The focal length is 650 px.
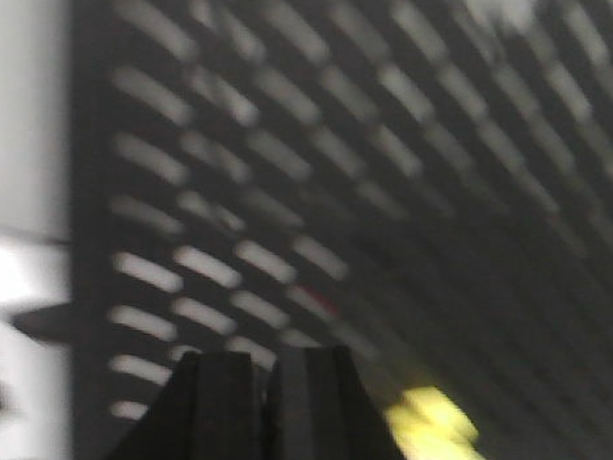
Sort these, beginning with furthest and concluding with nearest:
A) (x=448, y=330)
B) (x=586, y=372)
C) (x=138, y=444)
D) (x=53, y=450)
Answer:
(x=586, y=372), (x=448, y=330), (x=53, y=450), (x=138, y=444)

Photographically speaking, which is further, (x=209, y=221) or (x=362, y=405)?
(x=209, y=221)

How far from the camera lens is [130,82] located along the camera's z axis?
0.500 feet

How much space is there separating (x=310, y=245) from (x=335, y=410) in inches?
3.83

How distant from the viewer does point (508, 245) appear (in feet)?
0.69

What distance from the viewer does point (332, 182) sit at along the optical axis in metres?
0.18

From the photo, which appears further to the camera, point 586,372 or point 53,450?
point 586,372

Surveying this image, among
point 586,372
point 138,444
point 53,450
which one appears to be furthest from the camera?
point 586,372

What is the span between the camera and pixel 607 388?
25.1 centimetres

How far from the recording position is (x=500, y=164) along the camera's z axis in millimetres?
199

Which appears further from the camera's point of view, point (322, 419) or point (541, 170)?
point (541, 170)

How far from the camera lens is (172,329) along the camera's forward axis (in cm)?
18.1

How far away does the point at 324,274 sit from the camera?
0.19 m

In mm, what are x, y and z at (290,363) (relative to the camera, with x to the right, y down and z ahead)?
(-3, 21, 103)

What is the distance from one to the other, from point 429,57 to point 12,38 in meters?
0.11

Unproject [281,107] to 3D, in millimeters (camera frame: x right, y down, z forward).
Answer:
(-6, -32, 167)

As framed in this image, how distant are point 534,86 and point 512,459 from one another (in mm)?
143

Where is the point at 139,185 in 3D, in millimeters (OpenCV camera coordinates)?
(-43, -11, 165)

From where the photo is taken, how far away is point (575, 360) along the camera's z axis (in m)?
0.24

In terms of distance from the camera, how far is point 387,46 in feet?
0.56

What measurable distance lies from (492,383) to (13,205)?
16.6 centimetres
